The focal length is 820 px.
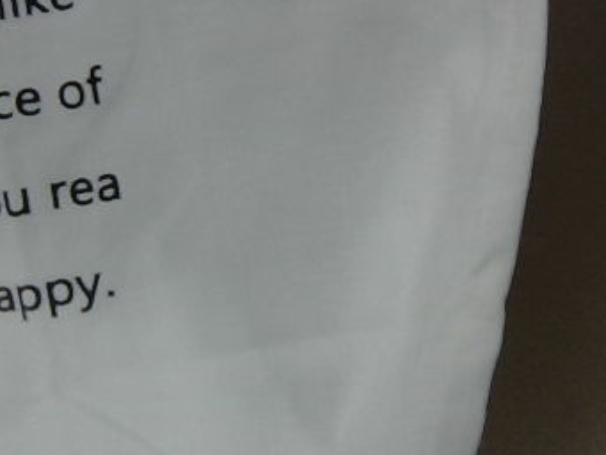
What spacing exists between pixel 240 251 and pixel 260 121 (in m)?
0.031

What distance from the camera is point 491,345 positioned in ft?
0.569

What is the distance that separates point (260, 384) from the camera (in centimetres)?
19.9

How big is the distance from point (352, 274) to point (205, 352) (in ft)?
0.133

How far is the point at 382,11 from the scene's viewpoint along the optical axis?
7.11 inches

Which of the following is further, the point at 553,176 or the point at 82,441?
the point at 82,441

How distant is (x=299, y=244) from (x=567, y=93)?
0.070 meters

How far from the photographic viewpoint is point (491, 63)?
0.177 meters

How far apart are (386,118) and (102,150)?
67 mm

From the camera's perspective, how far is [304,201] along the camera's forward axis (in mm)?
190

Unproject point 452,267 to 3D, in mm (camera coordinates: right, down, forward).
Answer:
(32, 9, 178)

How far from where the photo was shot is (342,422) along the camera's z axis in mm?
189

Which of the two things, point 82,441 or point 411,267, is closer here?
point 411,267

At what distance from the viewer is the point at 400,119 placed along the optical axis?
0.183 m

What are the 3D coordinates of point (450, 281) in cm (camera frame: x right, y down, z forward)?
(3.2, 1.2, 17.8)

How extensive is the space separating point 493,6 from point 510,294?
0.217ft

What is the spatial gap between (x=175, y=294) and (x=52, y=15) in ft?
0.232

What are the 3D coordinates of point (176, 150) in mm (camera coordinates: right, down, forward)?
(-29, -18, 191)

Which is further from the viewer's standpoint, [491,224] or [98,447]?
[98,447]

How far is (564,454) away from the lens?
0.197 metres

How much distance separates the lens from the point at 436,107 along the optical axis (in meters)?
0.181
